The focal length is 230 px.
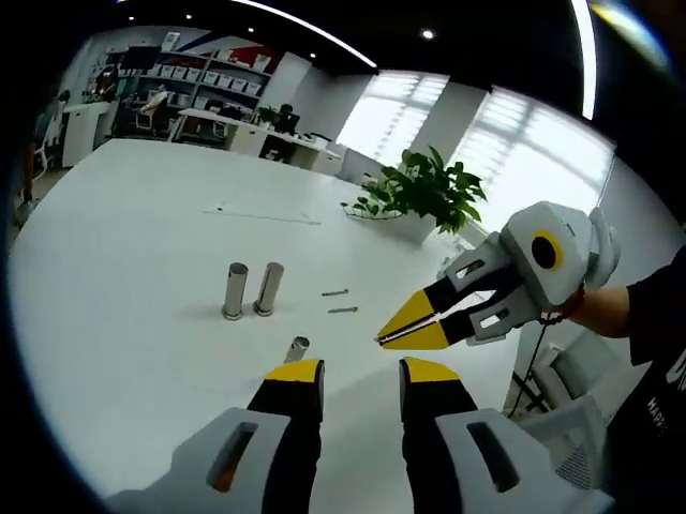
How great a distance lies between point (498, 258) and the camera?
0.157 metres

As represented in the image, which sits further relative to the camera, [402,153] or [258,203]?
[402,153]

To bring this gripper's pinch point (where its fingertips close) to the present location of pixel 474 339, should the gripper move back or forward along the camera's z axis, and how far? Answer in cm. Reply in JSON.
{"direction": "forward", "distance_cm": 3.0}

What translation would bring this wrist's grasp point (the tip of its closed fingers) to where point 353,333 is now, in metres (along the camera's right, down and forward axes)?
(-0.008, 0.040, 0.179)

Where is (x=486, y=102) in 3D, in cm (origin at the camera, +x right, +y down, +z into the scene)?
(170.2, -208.6, 207.5)

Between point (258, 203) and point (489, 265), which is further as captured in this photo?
point (258, 203)

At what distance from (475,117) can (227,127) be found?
3939 millimetres

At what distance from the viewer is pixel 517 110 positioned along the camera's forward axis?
1.791 metres

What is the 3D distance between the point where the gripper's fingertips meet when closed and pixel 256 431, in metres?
0.075

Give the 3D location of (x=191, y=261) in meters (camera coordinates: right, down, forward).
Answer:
(-0.221, 0.002, 0.245)

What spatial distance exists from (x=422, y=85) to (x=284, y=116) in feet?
7.871

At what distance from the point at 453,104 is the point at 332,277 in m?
3.282

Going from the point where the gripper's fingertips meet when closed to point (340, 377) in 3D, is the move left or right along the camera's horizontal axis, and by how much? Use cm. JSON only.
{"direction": "left", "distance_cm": 2.1}

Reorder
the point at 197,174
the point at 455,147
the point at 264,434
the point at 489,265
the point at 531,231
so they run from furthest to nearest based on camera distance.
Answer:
1. the point at 455,147
2. the point at 197,174
3. the point at 489,265
4. the point at 531,231
5. the point at 264,434

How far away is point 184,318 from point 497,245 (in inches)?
11.96

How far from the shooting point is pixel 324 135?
460.8 cm

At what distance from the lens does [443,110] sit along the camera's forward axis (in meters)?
2.513

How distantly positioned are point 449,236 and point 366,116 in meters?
3.496

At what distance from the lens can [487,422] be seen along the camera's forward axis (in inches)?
1.97

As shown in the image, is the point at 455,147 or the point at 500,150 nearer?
the point at 500,150

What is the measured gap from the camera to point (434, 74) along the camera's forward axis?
2696 millimetres

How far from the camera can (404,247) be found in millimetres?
735

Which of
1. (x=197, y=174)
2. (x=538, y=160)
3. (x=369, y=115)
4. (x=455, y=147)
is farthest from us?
(x=369, y=115)

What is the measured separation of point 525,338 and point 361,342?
7.834ft

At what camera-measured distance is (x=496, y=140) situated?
2.048 metres

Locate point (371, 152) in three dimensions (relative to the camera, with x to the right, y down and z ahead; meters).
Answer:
(0.255, -1.876, 3.624)

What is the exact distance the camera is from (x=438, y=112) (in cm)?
256.3
